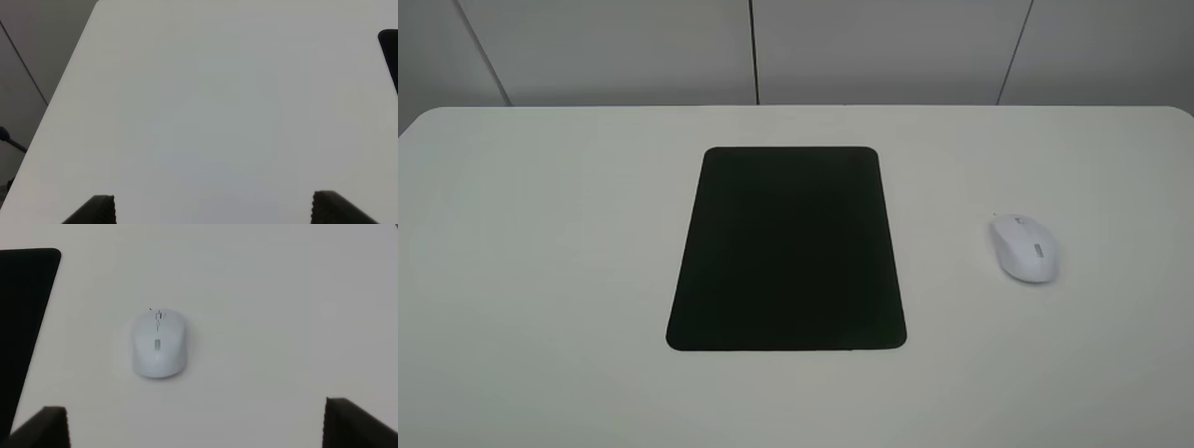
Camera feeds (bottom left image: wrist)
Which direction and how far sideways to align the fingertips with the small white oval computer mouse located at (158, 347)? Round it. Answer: left by 0.02 m
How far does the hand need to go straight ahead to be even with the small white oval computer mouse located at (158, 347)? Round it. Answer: roughly 0.29 m
